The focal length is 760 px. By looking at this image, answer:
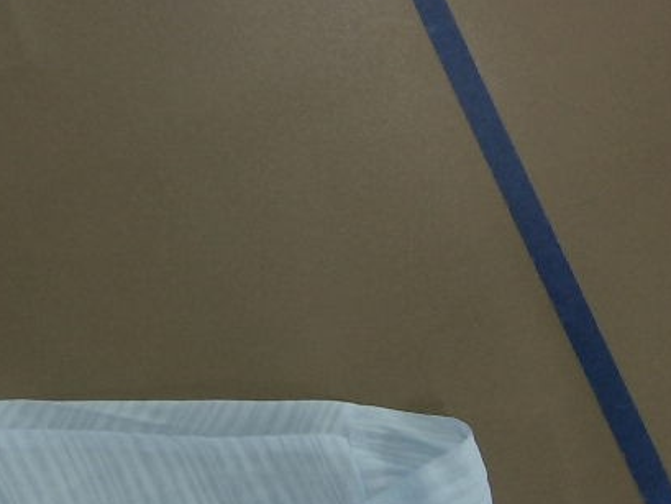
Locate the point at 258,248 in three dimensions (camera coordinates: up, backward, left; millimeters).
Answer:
(1, -263, 27)

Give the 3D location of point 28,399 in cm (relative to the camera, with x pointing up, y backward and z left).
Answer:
(-5.2, -25.9, 10.9)

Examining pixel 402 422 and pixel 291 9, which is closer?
pixel 402 422

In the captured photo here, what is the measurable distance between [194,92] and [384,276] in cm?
9.5

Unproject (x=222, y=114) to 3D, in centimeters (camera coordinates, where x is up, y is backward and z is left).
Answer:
(4.9, -27.1, 4.0)

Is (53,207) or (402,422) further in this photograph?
(53,207)

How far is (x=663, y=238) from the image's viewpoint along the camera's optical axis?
254 mm

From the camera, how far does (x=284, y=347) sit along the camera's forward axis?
0.257m

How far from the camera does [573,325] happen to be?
252 millimetres

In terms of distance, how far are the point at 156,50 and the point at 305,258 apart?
9.4 centimetres

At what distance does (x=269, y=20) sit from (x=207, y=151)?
52 mm

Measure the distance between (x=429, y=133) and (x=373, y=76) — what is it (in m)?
0.028

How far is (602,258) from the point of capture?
25.4cm

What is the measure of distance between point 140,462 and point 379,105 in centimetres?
14.8

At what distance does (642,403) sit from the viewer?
0.809 feet

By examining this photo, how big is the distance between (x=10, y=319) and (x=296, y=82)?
0.434 ft

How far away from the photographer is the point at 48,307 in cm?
26.4

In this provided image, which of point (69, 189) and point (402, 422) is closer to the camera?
point (402, 422)

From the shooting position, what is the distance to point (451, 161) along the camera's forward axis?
0.263m

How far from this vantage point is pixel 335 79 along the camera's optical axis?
0.270 metres

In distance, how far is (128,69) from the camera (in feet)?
0.903
